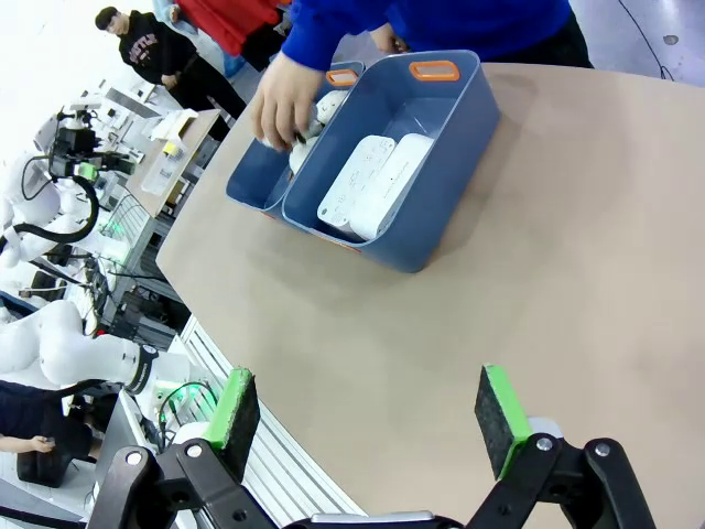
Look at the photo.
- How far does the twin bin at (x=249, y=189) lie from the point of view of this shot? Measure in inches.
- 27.1 in or so.
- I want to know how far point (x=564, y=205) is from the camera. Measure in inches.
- The camera is 14.6 in from point (x=564, y=205).
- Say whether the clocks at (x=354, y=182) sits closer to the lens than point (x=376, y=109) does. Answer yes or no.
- Yes
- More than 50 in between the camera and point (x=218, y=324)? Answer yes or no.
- No
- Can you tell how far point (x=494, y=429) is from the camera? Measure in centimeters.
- 11.2 cm or so.
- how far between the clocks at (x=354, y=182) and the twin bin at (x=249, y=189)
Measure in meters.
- Approximately 0.291 m.
